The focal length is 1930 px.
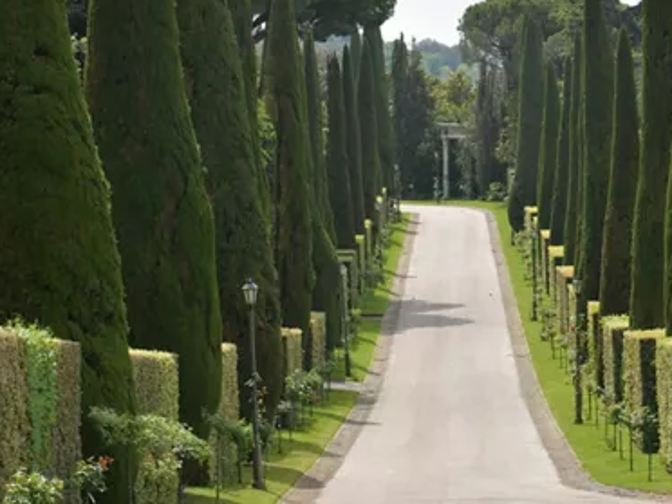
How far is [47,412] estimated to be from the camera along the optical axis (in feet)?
74.8

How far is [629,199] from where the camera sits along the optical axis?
53810 mm

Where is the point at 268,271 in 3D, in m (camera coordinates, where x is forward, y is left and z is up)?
(41.48, 1.44, -0.42)

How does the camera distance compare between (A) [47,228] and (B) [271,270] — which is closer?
(A) [47,228]

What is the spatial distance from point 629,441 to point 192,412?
1445 cm

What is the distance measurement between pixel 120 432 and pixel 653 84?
76.8 feet

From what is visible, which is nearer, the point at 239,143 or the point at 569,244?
the point at 239,143

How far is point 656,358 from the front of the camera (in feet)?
133

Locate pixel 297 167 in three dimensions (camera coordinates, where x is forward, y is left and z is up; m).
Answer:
(58.87, 1.18, 2.58)

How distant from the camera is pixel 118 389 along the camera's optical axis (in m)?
26.9

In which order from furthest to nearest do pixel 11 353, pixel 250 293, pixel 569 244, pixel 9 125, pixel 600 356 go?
pixel 569 244, pixel 600 356, pixel 250 293, pixel 9 125, pixel 11 353

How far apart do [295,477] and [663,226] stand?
10.7m

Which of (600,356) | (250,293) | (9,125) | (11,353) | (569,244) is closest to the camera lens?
(11,353)

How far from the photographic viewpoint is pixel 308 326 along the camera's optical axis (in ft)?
190

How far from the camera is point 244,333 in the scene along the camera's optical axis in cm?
4185

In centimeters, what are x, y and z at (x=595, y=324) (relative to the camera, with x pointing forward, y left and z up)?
(5452, -734, -206)

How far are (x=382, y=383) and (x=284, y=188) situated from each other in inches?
337

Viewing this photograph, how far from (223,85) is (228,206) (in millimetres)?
2559

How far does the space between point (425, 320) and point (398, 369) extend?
13590mm

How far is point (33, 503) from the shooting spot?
66.4ft

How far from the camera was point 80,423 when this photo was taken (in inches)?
1006

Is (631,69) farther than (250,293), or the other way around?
(631,69)

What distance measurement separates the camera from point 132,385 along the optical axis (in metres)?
27.4
